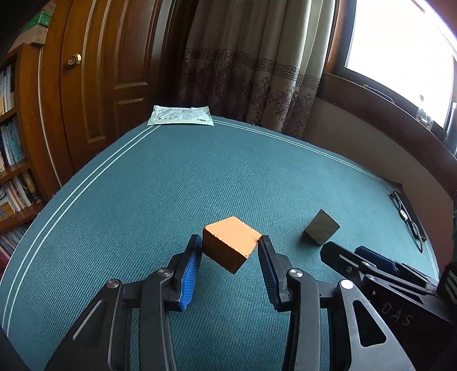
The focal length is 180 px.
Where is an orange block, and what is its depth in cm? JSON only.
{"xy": [230, 247], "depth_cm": 9.1}
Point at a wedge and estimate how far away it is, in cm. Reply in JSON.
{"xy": [321, 227], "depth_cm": 17.2}
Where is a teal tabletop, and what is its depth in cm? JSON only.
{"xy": [200, 177], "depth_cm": 23.3}
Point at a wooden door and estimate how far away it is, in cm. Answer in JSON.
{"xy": [108, 71], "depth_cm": 52.5}
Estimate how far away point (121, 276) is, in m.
0.118
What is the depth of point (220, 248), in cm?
9.7
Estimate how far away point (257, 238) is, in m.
0.110
